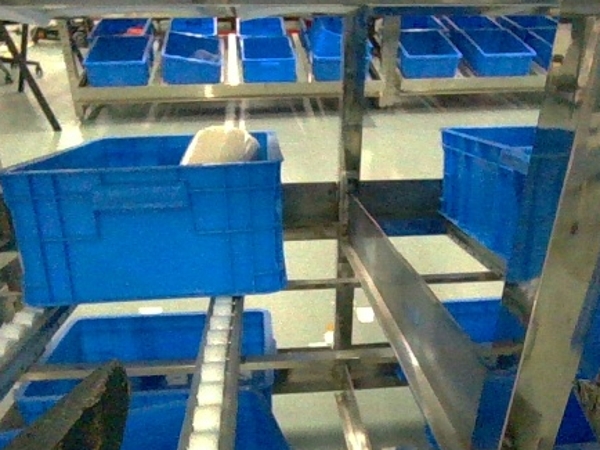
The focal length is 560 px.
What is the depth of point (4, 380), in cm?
56.8
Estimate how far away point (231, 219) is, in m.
0.646
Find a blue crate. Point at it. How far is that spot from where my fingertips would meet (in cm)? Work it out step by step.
Where the fingertips would meet: pixel (366, 383), depth ≈ 10.0 cm
Blue crate: pixel (116, 223), depth ≈ 63.1 cm
Ahead = object depth − fingertip depth = 63.1 − 10.0 = 53.1 cm
Right of the fingertips ≈ -23.5 cm
Down from the fingertips ≈ -6.0 cm
Straight-line distance = √(ahead² + right² + down²) = √(53.1² + (-23.5)² + (-6.0)²) = 58.4 cm
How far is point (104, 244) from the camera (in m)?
0.639
